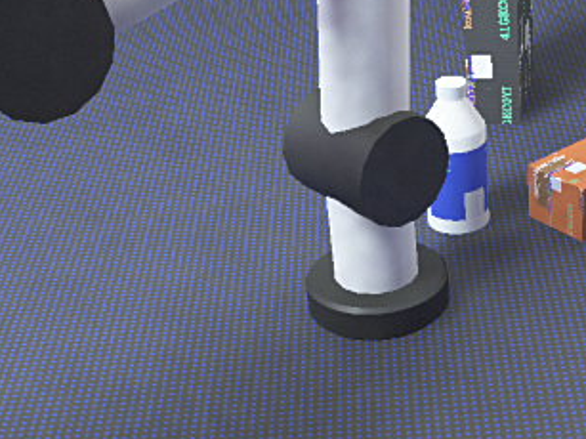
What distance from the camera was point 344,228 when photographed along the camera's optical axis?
1.235 metres

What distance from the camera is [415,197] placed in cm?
120.8

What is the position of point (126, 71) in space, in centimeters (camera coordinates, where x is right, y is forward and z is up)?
(-21.7, 186.9, 19.5)

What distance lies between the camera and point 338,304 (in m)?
1.248

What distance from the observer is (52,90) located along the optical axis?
37.15 inches

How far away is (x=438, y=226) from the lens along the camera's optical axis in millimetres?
1411

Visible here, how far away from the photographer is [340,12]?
3.741ft

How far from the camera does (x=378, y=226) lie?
1224mm

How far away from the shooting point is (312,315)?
1.289 metres

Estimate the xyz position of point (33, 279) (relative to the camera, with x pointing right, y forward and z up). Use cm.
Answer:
(-25.5, 141.6, -6.0)

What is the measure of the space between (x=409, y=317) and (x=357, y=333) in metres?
0.048

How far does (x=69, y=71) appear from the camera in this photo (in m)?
0.946

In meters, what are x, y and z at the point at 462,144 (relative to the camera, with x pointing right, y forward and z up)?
(0.166, 1.356, 0.074)
